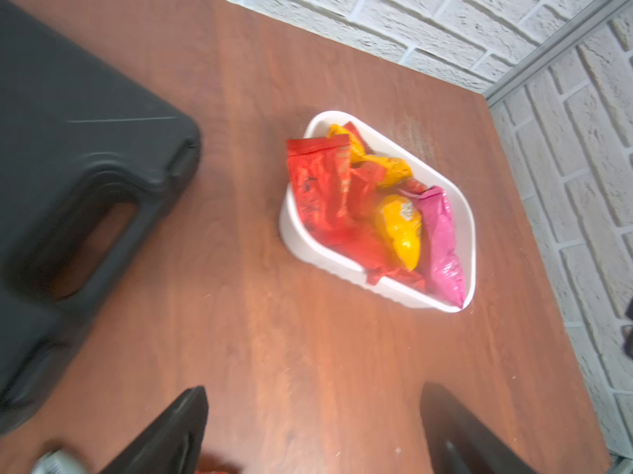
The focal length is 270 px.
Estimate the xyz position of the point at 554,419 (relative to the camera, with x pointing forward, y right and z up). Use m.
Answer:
(0.407, 0.371, -0.267)

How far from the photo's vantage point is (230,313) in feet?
0.831

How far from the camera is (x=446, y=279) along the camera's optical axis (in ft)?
0.883

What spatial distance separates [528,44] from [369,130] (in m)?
0.501

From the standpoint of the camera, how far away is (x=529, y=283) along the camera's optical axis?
486 millimetres

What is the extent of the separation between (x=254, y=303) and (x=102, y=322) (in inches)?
4.79

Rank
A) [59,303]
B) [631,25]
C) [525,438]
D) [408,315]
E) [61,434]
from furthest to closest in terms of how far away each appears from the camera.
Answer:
1. [631,25]
2. [525,438]
3. [408,315]
4. [61,434]
5. [59,303]

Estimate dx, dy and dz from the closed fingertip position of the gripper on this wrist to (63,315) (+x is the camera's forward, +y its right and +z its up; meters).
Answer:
(0.063, -0.151, 0.009)

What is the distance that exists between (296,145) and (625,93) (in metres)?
0.643

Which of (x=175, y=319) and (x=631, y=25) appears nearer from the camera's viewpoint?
(x=175, y=319)

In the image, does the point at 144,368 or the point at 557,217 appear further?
the point at 557,217

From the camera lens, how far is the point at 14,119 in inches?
6.76

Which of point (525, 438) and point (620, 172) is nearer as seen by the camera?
point (525, 438)

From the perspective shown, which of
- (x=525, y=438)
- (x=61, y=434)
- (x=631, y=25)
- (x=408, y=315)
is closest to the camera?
(x=61, y=434)

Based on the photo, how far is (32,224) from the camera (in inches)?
6.29

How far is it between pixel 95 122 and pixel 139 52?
0.159 meters

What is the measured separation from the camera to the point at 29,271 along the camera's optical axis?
0.521 ft

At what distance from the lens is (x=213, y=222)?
272 millimetres

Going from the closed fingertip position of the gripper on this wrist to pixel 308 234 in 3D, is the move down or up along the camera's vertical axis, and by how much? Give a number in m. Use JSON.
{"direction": "up", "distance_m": 0.055}

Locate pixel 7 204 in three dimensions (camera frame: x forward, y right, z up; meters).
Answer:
(0.157, -0.183, 0.018)

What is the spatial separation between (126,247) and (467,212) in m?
0.379

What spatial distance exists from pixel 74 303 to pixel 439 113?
0.594 meters

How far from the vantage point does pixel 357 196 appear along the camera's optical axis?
0.845 ft

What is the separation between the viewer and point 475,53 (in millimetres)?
548

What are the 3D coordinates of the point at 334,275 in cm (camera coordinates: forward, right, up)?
(31.3, 2.2, -4.3)

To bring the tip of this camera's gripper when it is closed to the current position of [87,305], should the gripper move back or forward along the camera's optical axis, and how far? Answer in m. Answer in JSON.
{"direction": "forward", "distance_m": 0.076}

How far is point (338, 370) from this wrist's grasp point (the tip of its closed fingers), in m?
0.206
